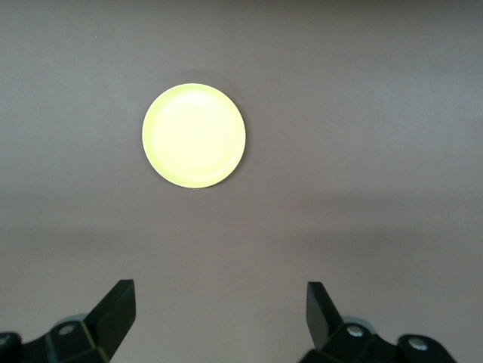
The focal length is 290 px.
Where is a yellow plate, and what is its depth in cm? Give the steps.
Position in the image: (194, 134)
Edges: (193, 83), (193, 187)
Apparent size = 187 - 83 = 104 px
Real size: about 18.6 cm
Depth = focal length * real size / apparent size = 290 * 18.6 / 104 = 51.9 cm
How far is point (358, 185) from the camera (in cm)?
55.1
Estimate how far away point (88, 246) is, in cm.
57.2
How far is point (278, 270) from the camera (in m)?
0.58
